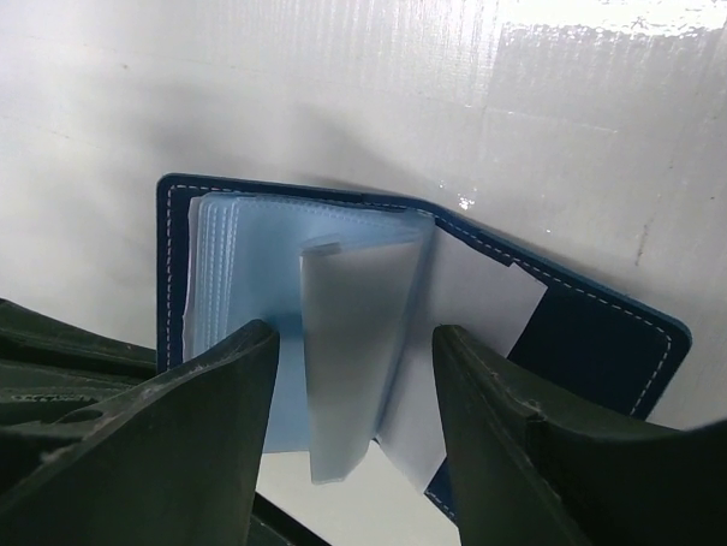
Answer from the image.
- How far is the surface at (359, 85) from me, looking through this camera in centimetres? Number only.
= 15.1
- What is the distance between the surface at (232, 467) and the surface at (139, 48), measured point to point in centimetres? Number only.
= 17.7
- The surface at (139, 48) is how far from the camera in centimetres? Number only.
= 19.4
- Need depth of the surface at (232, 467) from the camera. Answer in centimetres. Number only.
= 9.9
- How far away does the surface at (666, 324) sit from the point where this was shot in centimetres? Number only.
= 12.1
